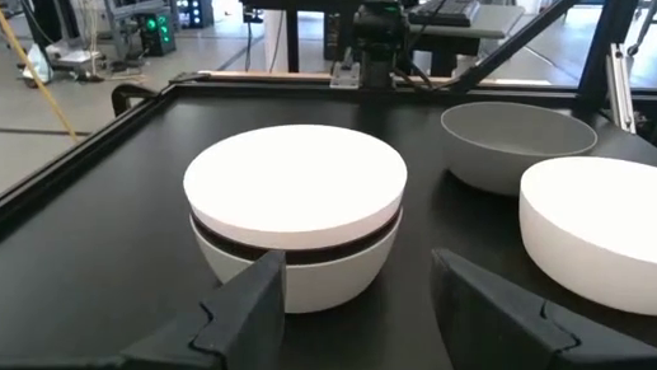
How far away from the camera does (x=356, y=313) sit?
298 mm

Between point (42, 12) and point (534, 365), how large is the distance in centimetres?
556.8

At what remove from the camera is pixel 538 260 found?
0.325 m

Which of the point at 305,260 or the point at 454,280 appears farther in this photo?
the point at 305,260

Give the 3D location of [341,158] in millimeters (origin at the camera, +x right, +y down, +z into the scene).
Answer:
(10, -20, 322)

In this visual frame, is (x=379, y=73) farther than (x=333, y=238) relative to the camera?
Yes

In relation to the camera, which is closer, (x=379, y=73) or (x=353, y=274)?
(x=353, y=274)

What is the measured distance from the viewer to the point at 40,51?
4121mm

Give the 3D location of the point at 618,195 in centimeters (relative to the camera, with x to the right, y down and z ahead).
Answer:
(26.1, 0.9, 37.1)

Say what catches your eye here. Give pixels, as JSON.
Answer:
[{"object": "grey bowl", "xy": [516, 145]}]

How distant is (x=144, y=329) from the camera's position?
28.2 centimetres

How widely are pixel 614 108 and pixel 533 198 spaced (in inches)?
17.19

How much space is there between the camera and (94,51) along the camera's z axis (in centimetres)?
433.2

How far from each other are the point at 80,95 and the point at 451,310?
4.234 metres

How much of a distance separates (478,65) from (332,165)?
498 mm

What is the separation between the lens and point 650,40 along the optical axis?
467.9 centimetres

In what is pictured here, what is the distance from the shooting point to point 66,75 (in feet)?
13.640

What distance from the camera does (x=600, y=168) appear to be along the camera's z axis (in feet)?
1.240
